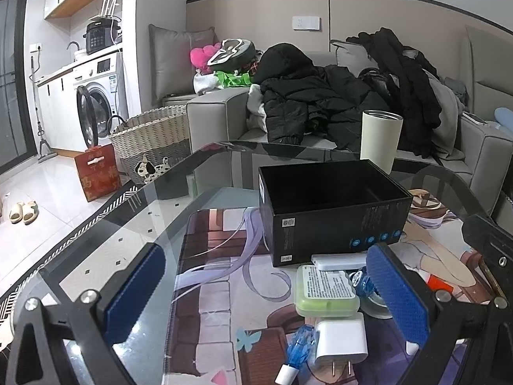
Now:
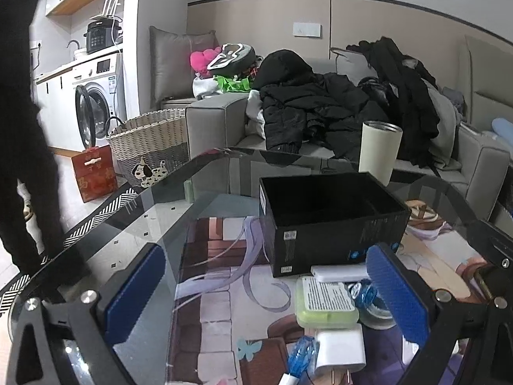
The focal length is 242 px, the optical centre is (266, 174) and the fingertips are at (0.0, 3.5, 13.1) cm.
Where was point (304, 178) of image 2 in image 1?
[302, 166]
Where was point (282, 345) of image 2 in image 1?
[282, 335]
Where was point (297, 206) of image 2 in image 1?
[297, 195]
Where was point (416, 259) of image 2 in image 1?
[419, 247]
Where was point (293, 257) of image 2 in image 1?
[293, 245]
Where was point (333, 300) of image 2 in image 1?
[334, 288]
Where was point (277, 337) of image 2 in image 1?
[276, 327]
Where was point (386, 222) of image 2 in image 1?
[388, 209]
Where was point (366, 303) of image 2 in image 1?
[367, 291]
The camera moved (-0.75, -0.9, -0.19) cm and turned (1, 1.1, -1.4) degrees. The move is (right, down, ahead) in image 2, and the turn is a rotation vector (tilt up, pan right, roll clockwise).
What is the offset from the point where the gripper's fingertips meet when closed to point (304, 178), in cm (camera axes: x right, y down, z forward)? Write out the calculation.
In image 1: (302, 166)
Lens distortion: small
Without the rotation = (302, 166) rotated by (-1, -1.1, 1.4) degrees = (297, 171)
Shift in x = 297 - 304 = -7 px, too small to triangulate
Depth ≈ 34.0 cm
Right of the camera = (x - centre x) × depth / focal length = (304 - 266) × 34.0 / 242 = 5.3 cm
Down from the camera = (y - centre y) × depth / focal length = (178 - 174) × 34.0 / 242 = 0.6 cm
From the fingertips = (right, down, depth) - fingertips = (5.3, 0.6, 34.0) - (0.0, 3.5, 13.1) = (5.3, -2.9, 20.9) cm
Between the fingers? no
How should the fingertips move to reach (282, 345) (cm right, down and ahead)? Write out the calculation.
In image 1: (282, 335)
Lens distortion: too large to triangulate
Depth ≈ 18.1 cm
Right of the camera ≈ 1.5 cm
Down from the camera ≈ 15.8 cm
From the fingertips = (right, down, depth) - fingertips = (1.5, 15.8, 18.1) - (0.0, 3.5, 13.1) = (1.5, 12.3, 5.0) cm
Between the fingers? no
